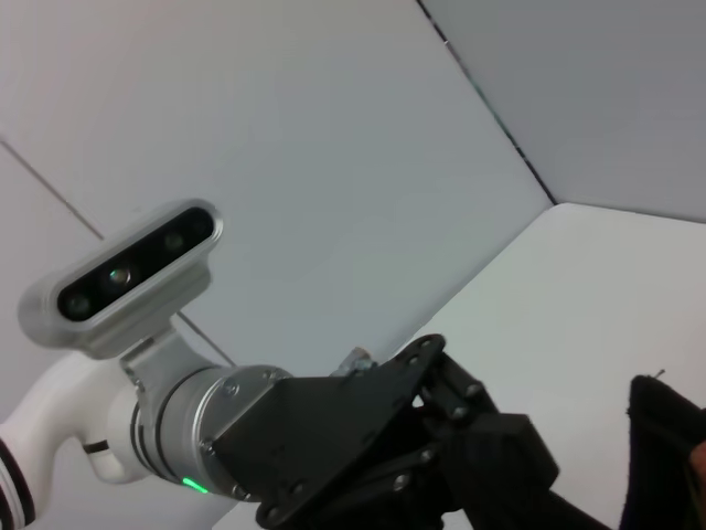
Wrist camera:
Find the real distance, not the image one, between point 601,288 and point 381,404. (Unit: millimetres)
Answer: 446
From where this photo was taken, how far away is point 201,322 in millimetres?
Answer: 712
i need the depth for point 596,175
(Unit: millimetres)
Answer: 680
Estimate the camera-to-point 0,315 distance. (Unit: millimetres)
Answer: 649
